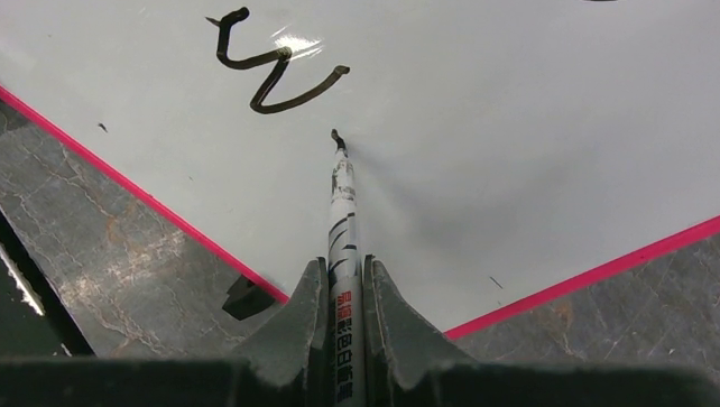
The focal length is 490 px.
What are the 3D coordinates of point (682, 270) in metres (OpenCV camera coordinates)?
(0.236, 0.050, 0.354)

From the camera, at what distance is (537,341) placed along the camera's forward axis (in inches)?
12.99

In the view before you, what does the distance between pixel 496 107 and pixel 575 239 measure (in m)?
0.06

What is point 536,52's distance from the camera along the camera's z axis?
146 mm

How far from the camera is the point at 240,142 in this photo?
196 mm

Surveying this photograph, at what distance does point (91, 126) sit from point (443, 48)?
156mm

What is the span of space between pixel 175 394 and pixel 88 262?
255 mm

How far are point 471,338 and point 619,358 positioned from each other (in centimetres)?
12.4

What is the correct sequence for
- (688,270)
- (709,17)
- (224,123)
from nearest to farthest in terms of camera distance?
1. (709,17)
2. (224,123)
3. (688,270)

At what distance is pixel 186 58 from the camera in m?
0.18

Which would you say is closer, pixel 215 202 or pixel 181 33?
pixel 181 33

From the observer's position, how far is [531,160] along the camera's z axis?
0.17 m

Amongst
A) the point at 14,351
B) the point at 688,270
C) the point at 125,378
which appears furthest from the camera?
the point at 688,270

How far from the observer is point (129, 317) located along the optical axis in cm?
26.0

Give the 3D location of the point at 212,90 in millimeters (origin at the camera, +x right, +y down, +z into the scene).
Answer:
(-56, -43, 183)

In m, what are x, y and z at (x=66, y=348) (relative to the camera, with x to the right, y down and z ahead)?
(-0.157, 0.078, 0.255)

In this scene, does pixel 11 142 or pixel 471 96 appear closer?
pixel 471 96

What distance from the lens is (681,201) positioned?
0.538ft

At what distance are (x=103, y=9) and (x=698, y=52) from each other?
19.1cm

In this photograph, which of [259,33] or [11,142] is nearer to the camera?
[259,33]

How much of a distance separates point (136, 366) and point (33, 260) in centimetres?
26.1

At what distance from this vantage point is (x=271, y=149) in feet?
0.64

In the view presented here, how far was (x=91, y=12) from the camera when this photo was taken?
0.17 metres
